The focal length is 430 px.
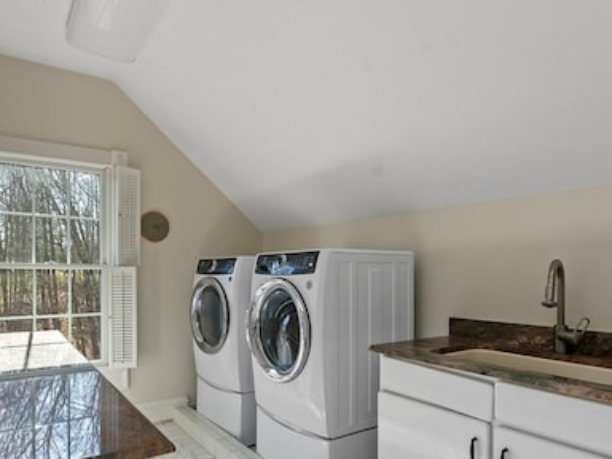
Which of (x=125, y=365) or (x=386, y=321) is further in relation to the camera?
(x=125, y=365)

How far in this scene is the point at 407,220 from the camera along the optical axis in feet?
9.40

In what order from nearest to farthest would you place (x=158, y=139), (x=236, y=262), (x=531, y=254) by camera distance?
(x=531, y=254) < (x=236, y=262) < (x=158, y=139)

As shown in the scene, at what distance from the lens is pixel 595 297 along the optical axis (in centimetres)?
204

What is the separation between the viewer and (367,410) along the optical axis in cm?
226

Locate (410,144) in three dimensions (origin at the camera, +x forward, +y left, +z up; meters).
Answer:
(2.38, -0.52, 0.43)

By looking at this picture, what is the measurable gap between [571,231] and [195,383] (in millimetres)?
2790

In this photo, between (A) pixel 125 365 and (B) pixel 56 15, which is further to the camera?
(A) pixel 125 365

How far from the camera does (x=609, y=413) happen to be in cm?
133

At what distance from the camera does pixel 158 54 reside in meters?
2.72

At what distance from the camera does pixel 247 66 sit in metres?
2.42

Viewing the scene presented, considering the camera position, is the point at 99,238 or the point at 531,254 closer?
the point at 531,254

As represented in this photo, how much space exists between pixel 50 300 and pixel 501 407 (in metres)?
2.89

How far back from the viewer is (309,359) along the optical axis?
215cm

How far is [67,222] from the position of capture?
306 centimetres

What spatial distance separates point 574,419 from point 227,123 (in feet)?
7.99

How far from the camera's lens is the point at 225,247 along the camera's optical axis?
3.74 m

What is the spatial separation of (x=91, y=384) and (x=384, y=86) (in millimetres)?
1772

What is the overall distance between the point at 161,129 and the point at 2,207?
1.30 metres

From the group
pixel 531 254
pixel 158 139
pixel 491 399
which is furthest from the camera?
pixel 158 139

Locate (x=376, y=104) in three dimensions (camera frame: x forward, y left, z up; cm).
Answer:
(225, -33, 60)

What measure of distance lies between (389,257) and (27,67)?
109 inches

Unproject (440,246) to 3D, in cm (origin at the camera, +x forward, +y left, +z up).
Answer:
(266, -77, -11)
